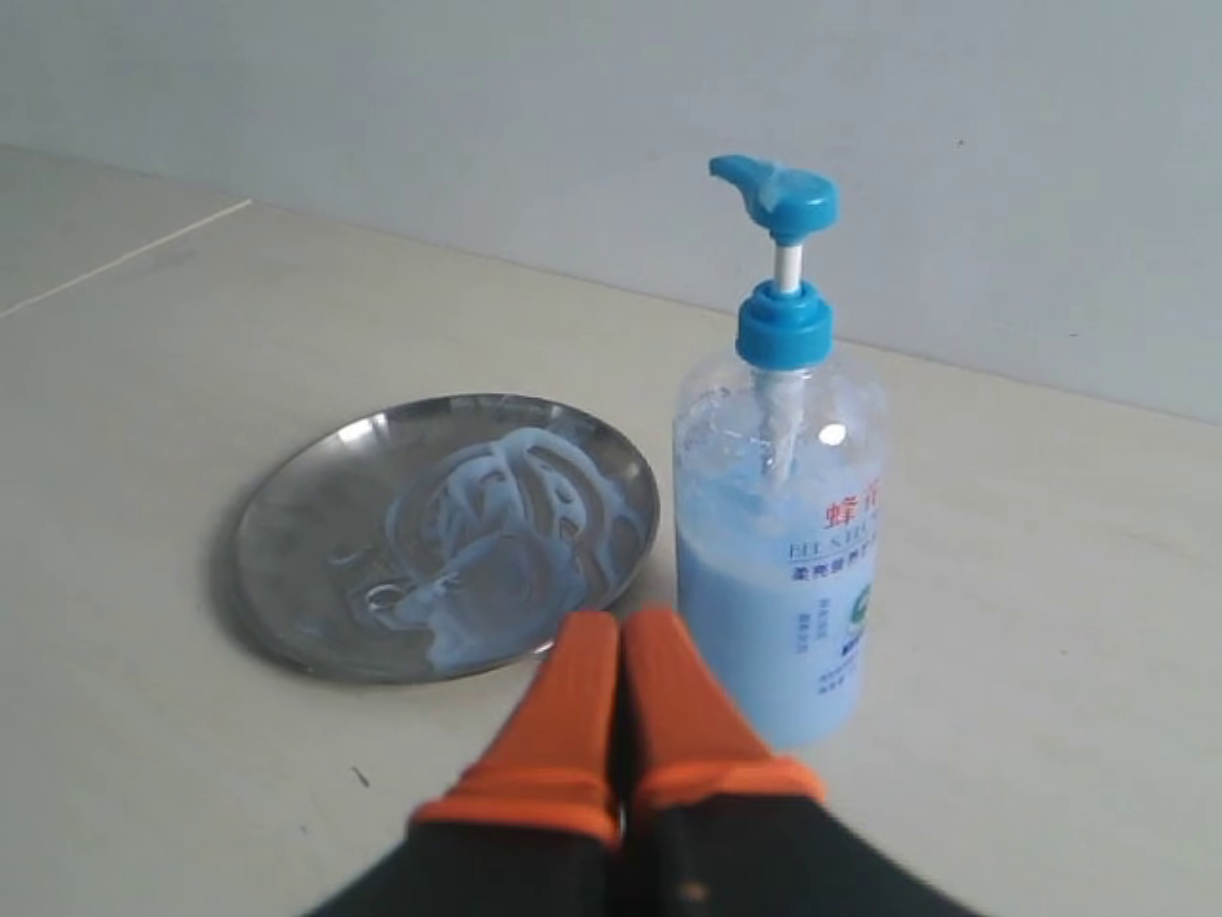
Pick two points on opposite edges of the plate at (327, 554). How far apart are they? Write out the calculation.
Physical size ≈ 26.2 cm
Edges: (228, 581), (657, 495)
Size in the image = √((657 − 228)² + (581 − 495)²) = 438 px
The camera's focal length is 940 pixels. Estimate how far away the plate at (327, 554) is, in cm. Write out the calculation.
Distance = focal length × physical size ÷ size in the image = 940 × 26.2 ÷ 438 = 56.2 cm
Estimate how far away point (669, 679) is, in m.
0.097
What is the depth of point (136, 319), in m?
0.858
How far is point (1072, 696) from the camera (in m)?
0.465
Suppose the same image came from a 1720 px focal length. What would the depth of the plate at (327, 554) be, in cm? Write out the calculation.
Distance = focal length × physical size ÷ size in the image = 1720 × 26.2 ÷ 438 = 102.9 cm
